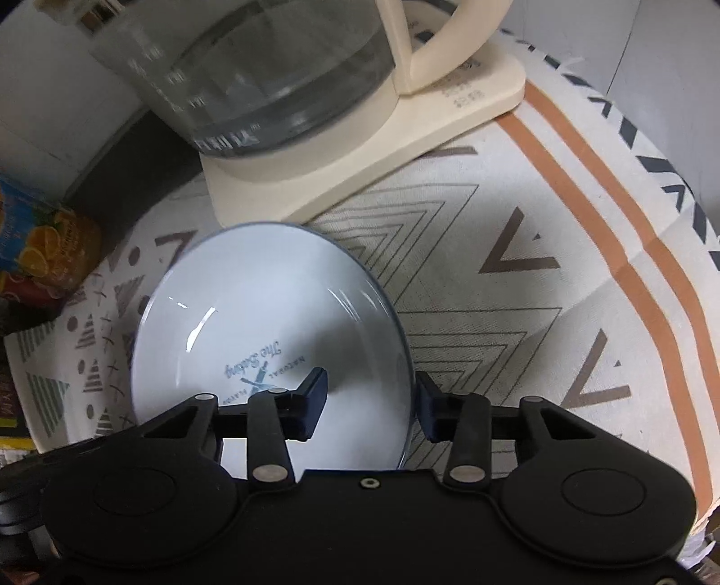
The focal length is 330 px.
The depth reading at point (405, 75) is 0.153 metres.
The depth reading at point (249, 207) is 0.184 metres.
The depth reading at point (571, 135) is 0.172 metres.
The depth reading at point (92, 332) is 0.232 metres.
